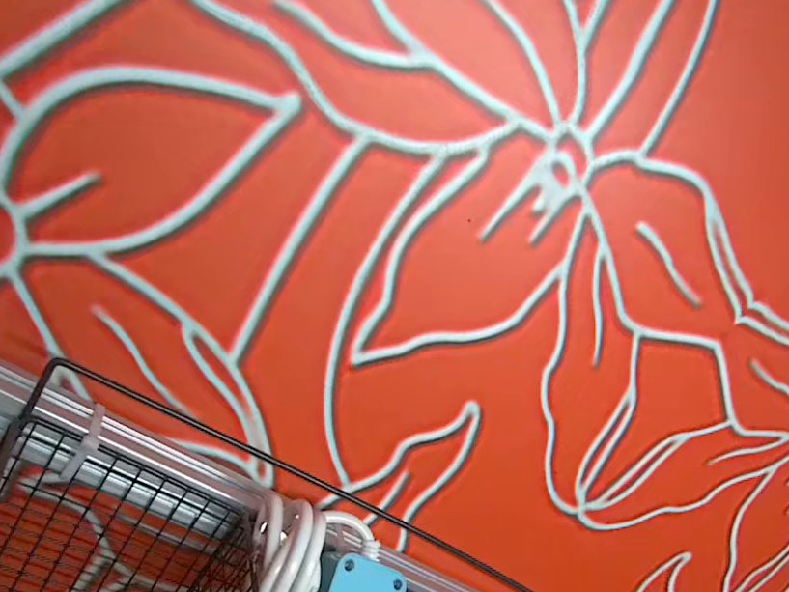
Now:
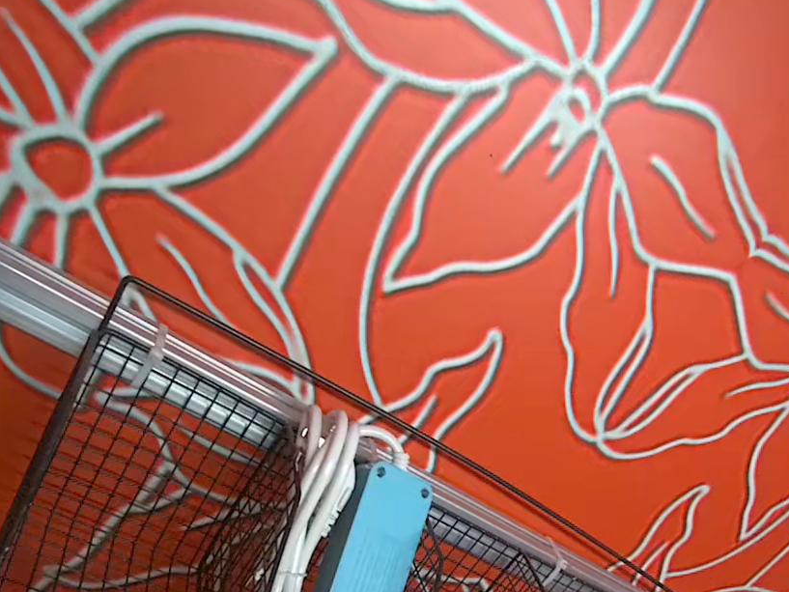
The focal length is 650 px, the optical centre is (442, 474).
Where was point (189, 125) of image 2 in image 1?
[130, 186]
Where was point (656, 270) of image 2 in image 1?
[640, 339]
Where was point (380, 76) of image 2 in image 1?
[349, 136]
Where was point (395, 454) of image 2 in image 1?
[364, 541]
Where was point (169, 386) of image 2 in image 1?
[106, 476]
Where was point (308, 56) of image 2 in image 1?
[268, 113]
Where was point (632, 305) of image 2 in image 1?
[615, 374]
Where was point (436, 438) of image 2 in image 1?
[407, 518]
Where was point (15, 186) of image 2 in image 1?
out of view
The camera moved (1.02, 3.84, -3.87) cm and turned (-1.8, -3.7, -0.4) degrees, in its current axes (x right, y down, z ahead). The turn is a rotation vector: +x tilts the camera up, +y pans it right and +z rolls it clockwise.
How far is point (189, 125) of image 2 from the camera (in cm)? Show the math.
Match in image 1: (130, 186)
Lens distortion: small, but non-square pixels can throw off triangulation
Estimated depth ~ 35.7 cm
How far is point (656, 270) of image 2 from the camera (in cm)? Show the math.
Match in image 1: (640, 339)
Lens distortion: small, but non-square pixels can throw off triangulation
Estimated depth ~ 47.4 cm
